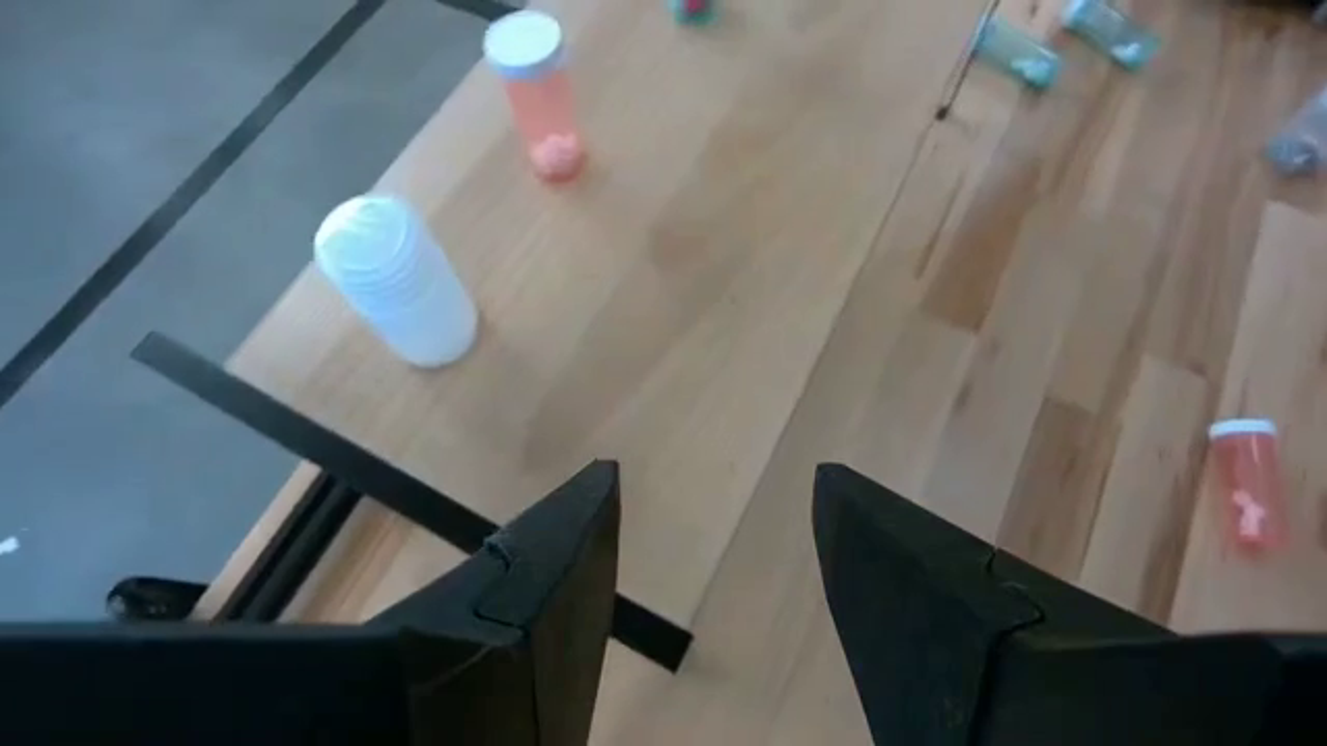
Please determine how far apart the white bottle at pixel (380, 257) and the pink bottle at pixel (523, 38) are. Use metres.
0.091 m

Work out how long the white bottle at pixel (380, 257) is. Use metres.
0.063 m

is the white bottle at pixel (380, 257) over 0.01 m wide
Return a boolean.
true

